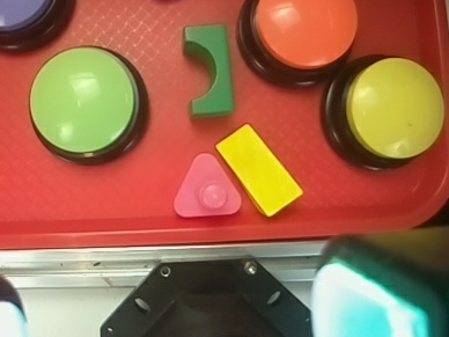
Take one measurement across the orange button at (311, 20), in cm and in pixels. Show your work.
Real span ≈ 7.1 cm
Opposite edges: (258, 2), (354, 35)
Span in the image = √((354 − 258)² + (35 − 2)²) = 102 px
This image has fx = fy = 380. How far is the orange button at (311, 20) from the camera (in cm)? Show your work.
Depth = focal length × real span ÷ span in the image = 380 × 7.1 ÷ 102 = 26.5 cm
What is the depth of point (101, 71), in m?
0.267
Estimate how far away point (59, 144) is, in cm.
26.7
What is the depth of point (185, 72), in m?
0.293
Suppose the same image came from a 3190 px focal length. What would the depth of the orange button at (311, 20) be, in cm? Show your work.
Depth = focal length × real span ÷ span in the image = 3190 × 7.1 ÷ 102 = 222.0 cm
